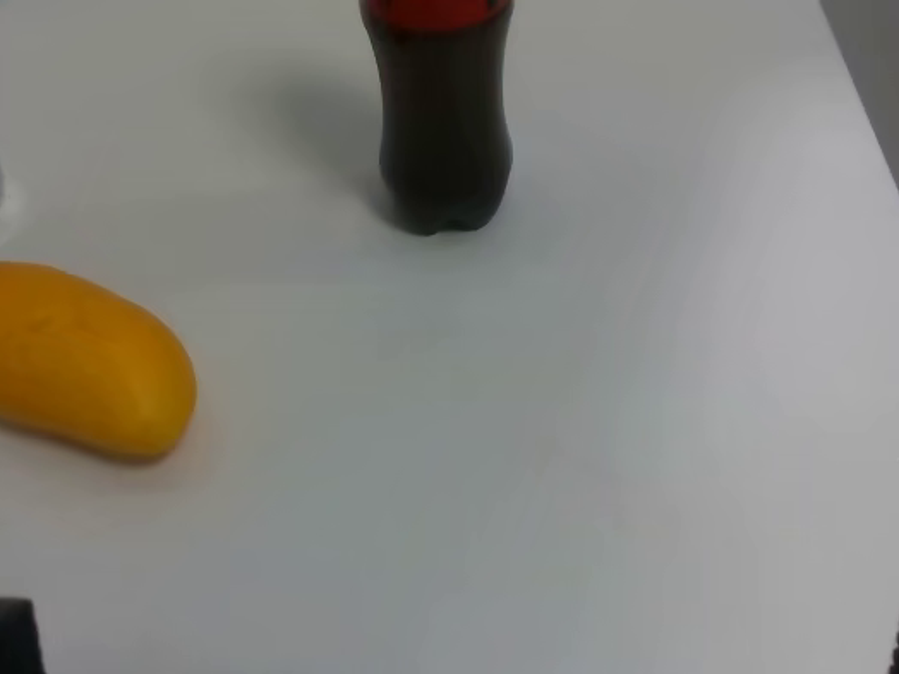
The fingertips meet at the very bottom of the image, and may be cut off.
Right now, the cola bottle is 34.4 centimeters from the gripper tips.
The off-center distance of the mango from the gripper centerline is 14.5 centimeters to the left.
The axial distance from the jaws to the mango is 28.3 centimeters.
